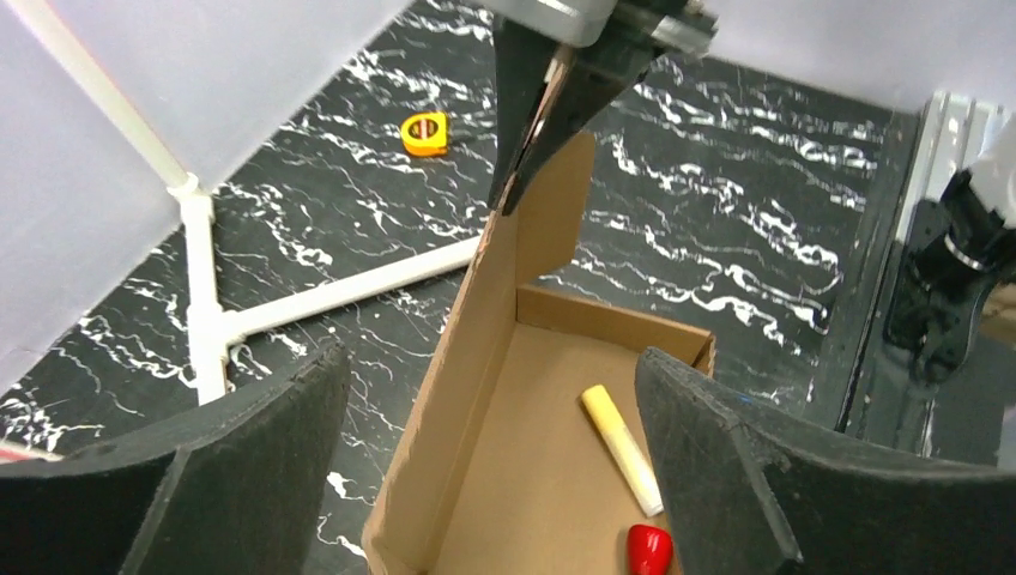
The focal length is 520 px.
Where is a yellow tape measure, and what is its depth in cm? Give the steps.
Pixel: (424, 128)
Opposite edges: (402, 136), (447, 133)
Apparent size = sqrt((447 - 402)**2 + (136 - 133)**2) = 45 px
Actual size ~ 5.7 cm
Depth = focal length * actual size / apparent size = 520 * 5.7 / 45 = 65.9 cm
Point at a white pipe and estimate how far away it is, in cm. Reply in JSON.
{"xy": [393, 276], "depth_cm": 54.6}
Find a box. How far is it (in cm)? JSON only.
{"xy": [506, 500], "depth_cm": 45.3}
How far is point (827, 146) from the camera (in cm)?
63.7
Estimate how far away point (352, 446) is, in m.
0.483
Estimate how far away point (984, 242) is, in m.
0.442
